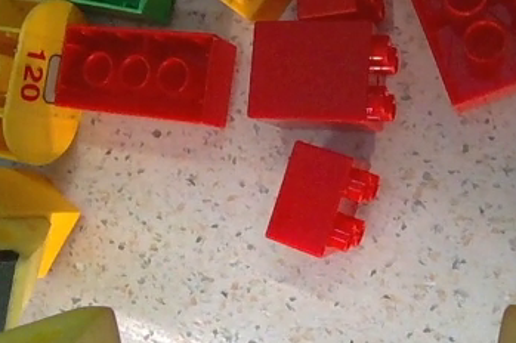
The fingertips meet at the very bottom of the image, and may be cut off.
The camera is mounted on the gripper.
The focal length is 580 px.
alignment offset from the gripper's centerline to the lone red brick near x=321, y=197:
5 millimetres right; 26 millimetres down.
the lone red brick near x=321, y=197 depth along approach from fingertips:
78 millimetres.
